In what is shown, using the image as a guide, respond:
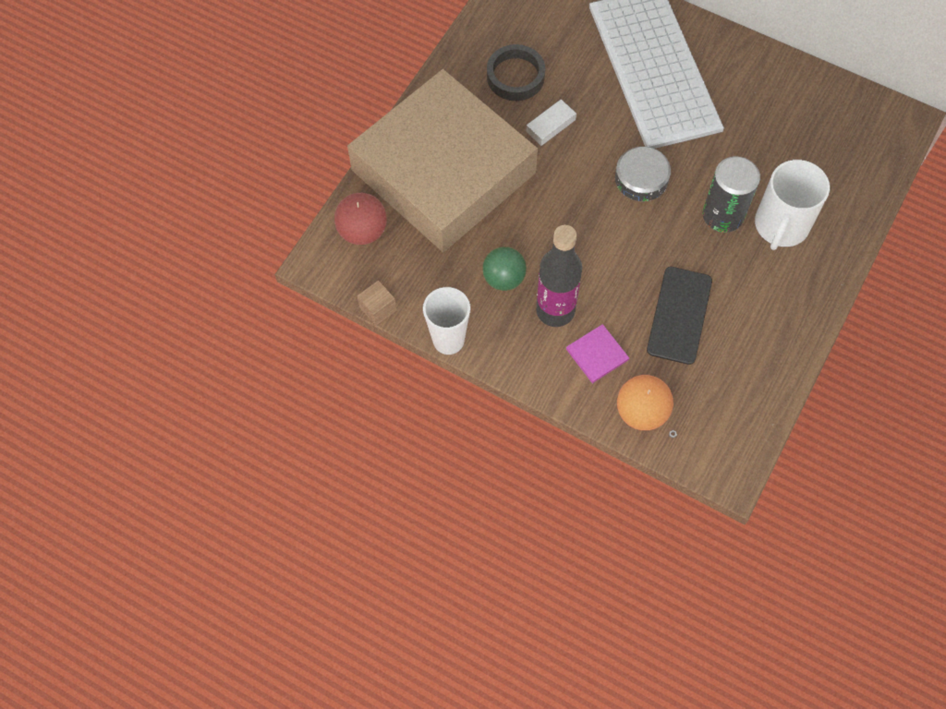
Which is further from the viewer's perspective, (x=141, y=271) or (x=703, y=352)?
(x=141, y=271)

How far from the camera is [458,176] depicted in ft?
5.969

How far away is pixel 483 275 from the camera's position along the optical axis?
1.798 meters

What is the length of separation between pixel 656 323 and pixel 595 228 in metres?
0.189

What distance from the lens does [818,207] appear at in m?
1.752

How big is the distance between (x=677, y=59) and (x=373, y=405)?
106.8cm

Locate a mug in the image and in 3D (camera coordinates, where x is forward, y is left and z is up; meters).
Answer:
(795,192), at (1.853, -0.504, 0.253)

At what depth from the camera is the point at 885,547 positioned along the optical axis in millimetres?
2513

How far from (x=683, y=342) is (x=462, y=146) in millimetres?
455

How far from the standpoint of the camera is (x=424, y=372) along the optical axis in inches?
105.62

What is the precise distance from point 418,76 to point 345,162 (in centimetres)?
95.1

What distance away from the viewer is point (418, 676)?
2.416m

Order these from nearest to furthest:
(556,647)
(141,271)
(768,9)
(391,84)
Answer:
(768,9), (556,647), (141,271), (391,84)

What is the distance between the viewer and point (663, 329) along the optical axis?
1785 millimetres

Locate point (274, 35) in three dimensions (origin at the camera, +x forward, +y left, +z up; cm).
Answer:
(306.2, 51.1, 82.3)

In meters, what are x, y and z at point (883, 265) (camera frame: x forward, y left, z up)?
(2.782, -0.962, 0.209)

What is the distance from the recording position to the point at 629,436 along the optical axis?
1.726 meters

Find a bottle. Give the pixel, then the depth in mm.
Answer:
(559, 280), 1662 mm

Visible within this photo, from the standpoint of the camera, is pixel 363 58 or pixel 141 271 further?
pixel 363 58
